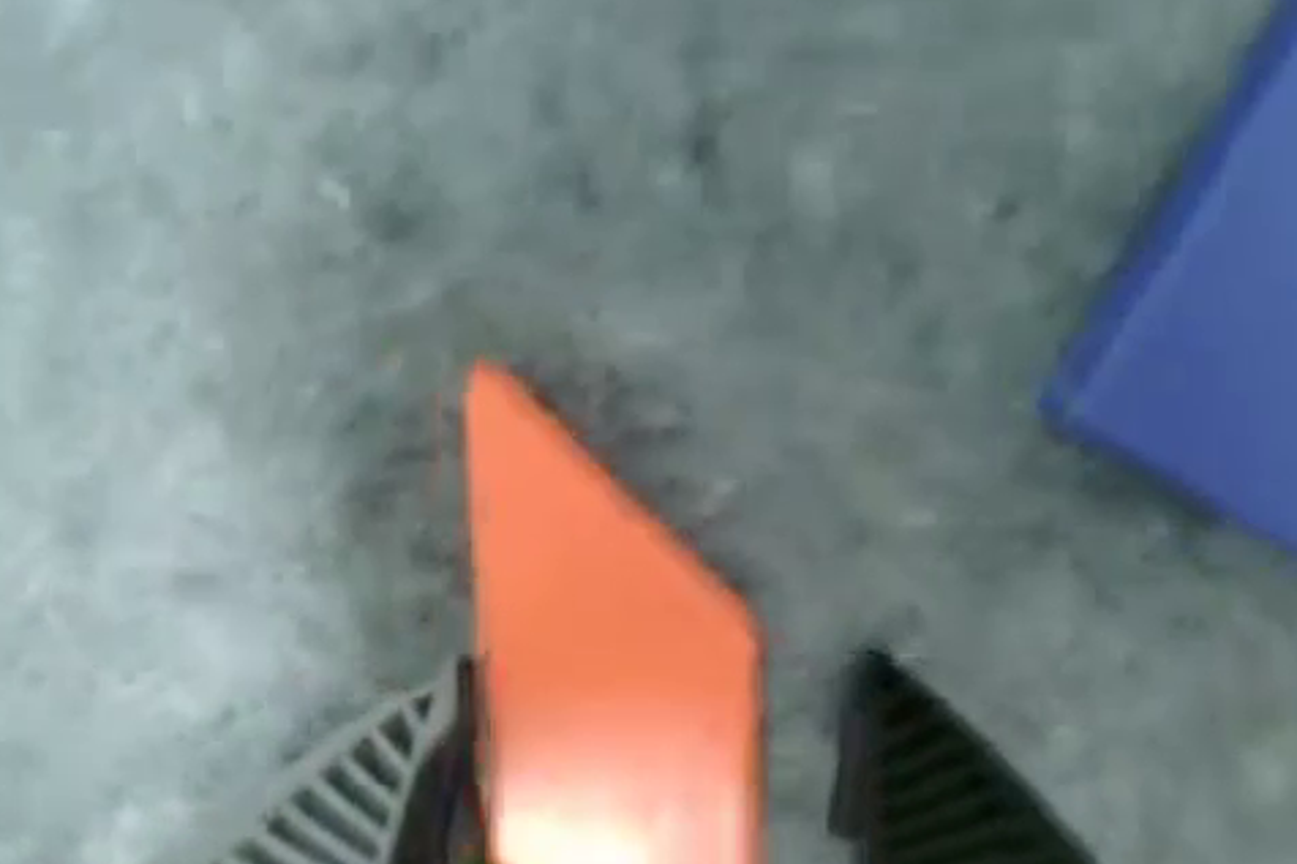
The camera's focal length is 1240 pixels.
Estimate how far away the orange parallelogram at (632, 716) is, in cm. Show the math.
Physical span ≈ 2.4 cm
Opposite edges: (487, 723), (765, 711)
Span in pixels = √((765 - 487)² + (723 - 711)²) = 278 px
Depth = focal length · physical span / span in pixels = 1240 · 2.4 / 278 = 10.7 cm
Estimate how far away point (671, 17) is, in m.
0.098
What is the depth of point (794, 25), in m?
0.098
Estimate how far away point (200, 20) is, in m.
0.098
